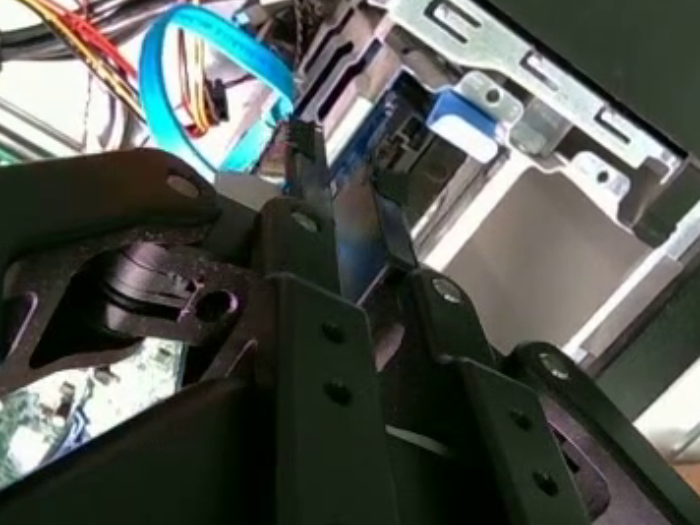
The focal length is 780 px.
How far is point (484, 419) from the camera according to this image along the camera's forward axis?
0.305ft

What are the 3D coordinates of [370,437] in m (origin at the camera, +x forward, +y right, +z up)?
(0.080, 0.002, -0.018)

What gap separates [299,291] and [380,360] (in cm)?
3.1

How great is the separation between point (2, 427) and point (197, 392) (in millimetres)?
343

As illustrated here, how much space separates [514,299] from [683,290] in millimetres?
83

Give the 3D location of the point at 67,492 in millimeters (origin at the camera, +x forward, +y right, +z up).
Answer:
(65, -24, -20)

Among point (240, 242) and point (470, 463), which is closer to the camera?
point (470, 463)

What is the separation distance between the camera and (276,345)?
88mm

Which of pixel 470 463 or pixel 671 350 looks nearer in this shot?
pixel 470 463

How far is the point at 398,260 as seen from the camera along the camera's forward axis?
13.2cm

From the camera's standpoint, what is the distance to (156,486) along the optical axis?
0.07 meters

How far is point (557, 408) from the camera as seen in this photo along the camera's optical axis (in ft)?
0.38

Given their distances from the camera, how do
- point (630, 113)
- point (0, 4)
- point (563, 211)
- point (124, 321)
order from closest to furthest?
point (124, 321) < point (630, 113) < point (563, 211) < point (0, 4)

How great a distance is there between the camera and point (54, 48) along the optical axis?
26.2 cm

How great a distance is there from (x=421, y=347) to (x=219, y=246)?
0.107 ft

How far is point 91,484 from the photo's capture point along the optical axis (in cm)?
6.7

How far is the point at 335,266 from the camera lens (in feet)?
0.38

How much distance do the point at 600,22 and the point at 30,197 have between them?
4.86 inches

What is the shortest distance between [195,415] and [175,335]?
0.102 ft

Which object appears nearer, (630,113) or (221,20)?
(630,113)

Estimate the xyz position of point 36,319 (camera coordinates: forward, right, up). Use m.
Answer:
(0.090, -0.037, -0.007)

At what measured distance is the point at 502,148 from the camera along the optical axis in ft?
0.65

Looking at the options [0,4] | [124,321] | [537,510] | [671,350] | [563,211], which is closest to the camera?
[537,510]
